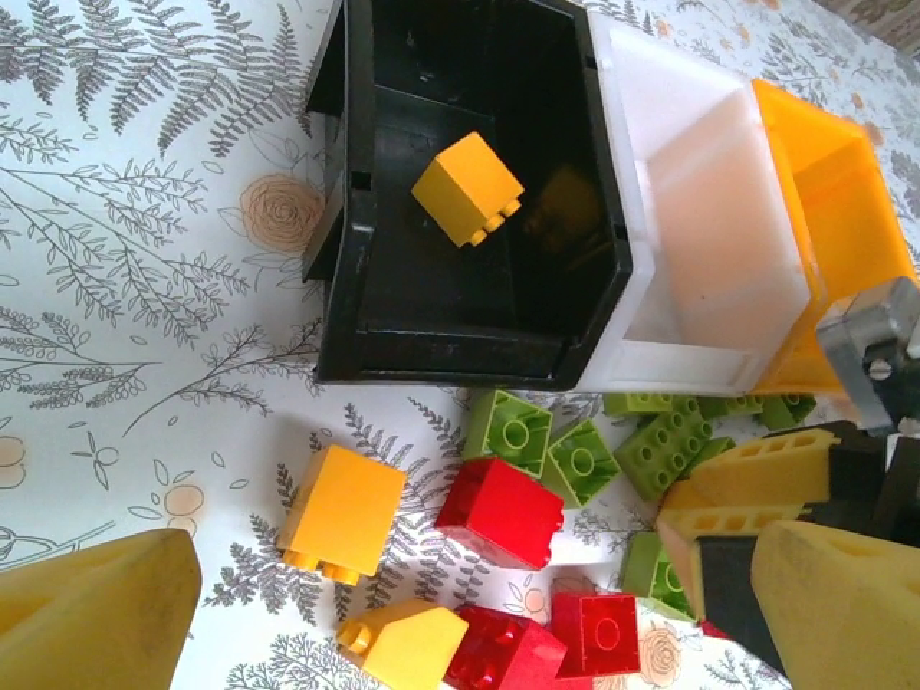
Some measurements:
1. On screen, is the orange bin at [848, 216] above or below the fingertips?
above
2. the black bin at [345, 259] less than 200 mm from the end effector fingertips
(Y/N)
Y
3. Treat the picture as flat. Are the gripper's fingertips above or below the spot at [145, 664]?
above
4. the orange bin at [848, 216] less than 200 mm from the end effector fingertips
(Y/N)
N
